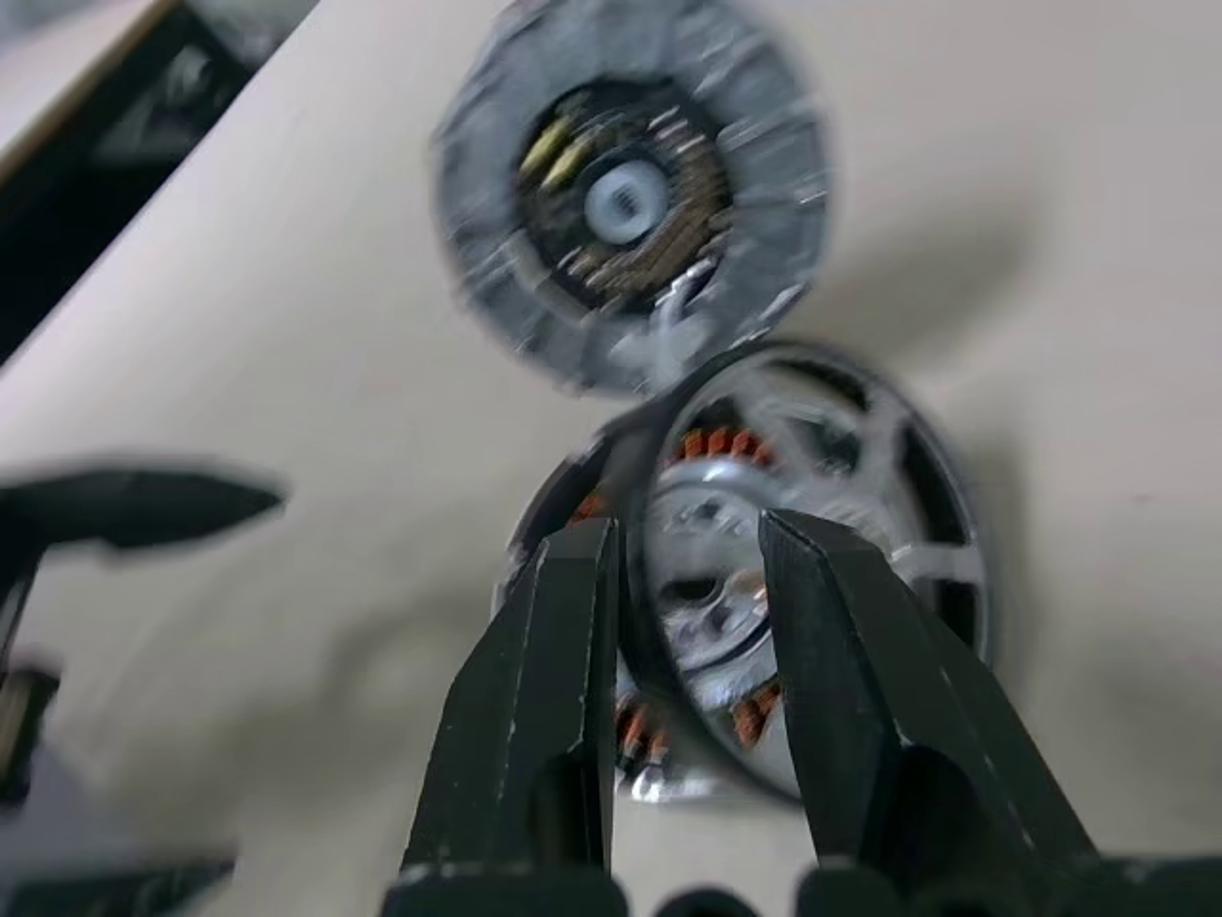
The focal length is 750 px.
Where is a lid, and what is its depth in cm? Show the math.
Location: (634, 172)
Edge pixels: (438, 196), (825, 196)
Size in the image = 825 − 438 = 387 px
Actual size ≈ 8.2 cm
Depth = focal length × actual size ÷ size in the image = 750 × 8.2 ÷ 387 = 15.9 cm
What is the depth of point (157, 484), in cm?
18.2
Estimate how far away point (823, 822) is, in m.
0.07
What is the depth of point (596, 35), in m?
0.14
